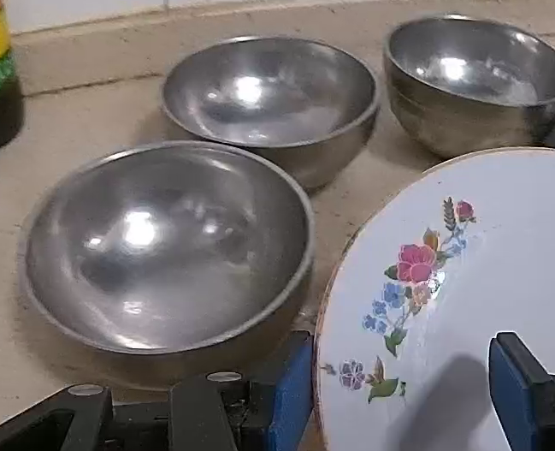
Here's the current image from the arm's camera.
Operator: Tell me the depth offset from the spot at pixel 293,286 to the spot at pixel 229,184. Report lengths in m.
Robot: 0.054m
Operator: Tell me the depth offset from the spot at pixel 430,409 to the spot at pixel 238,280. Report lengths in m.
Robot: 0.106m
Operator: Tell me the depth offset from the spot at pixel 552,263 to the spot at pixel 45,63. Report lengths in m.
Robot: 0.227m
Operator: What's the camera's distance to the spot at pixel 69,437? Report lengths in m.
Robot: 0.087m
Operator: Between the spot at pixel 430,409 and the spot at pixel 238,280, how far is it? Report lengths in m.
Robot: 0.122m
